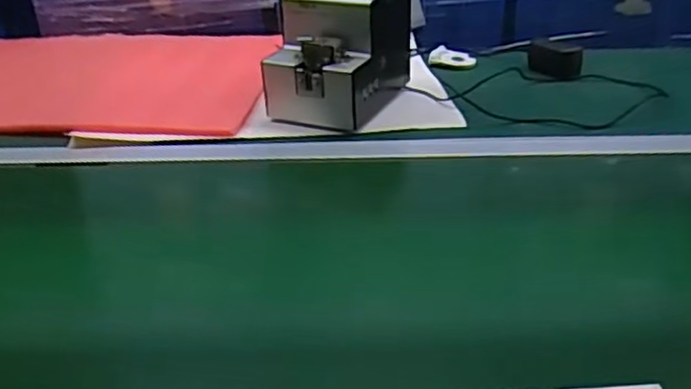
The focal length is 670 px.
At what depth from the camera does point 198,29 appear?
117.1cm

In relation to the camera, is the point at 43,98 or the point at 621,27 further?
the point at 621,27

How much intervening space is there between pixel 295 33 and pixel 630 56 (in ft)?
1.969

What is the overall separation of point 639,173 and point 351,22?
2.076 ft

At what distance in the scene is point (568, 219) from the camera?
123.1 cm

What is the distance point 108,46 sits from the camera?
1.126 m

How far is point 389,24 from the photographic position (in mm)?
838

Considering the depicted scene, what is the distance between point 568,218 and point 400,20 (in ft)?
1.851

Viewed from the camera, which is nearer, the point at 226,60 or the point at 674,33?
the point at 226,60

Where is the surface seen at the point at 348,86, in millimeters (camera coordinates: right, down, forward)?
(4, -128, 796)

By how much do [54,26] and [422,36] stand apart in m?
0.636

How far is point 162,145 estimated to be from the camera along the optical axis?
82.8cm

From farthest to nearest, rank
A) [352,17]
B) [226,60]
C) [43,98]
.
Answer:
[226,60], [43,98], [352,17]

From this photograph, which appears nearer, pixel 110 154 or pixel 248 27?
pixel 110 154

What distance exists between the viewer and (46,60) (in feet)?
3.496

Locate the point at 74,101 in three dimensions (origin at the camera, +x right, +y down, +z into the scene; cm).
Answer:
(-38.1, -13.1, 94.4)

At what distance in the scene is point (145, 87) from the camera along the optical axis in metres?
0.984

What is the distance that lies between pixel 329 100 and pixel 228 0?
1.476 ft

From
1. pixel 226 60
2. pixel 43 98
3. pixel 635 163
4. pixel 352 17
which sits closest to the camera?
pixel 352 17

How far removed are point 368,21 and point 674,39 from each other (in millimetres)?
707

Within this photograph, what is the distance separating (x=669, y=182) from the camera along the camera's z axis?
1132mm

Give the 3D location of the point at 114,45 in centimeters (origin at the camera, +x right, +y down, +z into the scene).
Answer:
(-38.8, -25.0, 113.1)

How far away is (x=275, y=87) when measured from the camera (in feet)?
2.707
